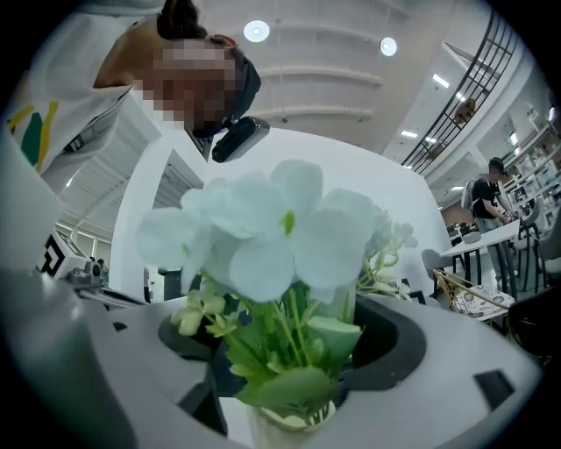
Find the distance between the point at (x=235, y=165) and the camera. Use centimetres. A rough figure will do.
About 188 cm
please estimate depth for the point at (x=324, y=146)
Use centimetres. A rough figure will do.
About 195 cm
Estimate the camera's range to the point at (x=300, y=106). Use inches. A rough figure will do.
About 148 in
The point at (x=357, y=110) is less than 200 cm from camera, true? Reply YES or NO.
NO
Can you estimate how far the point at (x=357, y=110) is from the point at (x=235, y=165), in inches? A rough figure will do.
About 204 in
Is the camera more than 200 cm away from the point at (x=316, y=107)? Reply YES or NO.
YES
